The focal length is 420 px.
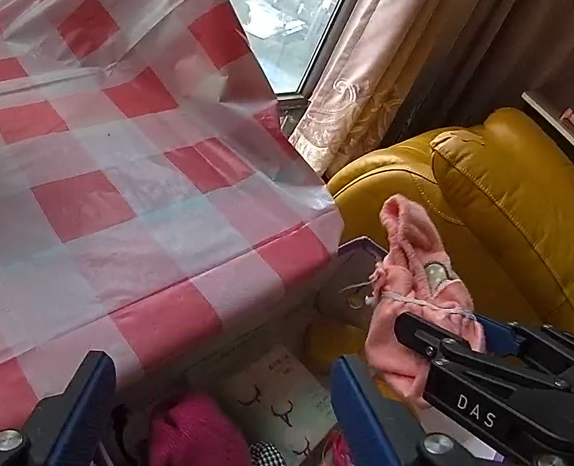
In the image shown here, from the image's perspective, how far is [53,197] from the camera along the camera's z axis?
0.241 meters

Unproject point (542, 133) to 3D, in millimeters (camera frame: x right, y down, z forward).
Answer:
(785, -301, 1063)

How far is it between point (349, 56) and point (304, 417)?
3.430 ft

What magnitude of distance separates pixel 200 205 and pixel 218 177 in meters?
0.041

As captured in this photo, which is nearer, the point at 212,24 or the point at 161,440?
the point at 161,440

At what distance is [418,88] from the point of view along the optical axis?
1542 millimetres

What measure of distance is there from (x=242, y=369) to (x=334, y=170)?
1.073 metres

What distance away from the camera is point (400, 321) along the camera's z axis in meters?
0.222

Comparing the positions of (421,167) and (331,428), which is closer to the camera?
(331,428)

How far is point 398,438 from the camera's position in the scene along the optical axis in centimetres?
8.1

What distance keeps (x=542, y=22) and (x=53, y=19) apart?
164.1 centimetres

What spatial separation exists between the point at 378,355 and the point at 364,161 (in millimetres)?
634

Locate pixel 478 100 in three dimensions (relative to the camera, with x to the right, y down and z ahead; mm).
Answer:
(797, -536, 1515)

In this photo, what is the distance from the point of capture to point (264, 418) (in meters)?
0.310

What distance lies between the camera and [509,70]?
140.1cm

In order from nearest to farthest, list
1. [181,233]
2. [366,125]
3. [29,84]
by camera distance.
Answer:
[181,233] → [29,84] → [366,125]

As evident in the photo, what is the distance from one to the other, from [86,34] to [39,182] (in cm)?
21.3

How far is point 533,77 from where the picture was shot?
1.373 metres

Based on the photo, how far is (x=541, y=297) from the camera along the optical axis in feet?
1.716

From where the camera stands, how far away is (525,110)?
1.245m

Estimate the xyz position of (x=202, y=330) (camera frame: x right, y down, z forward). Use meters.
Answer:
(-0.047, 0.055, 0.227)

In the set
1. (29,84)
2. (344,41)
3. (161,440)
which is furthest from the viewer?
(344,41)

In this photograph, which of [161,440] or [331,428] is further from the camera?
[331,428]
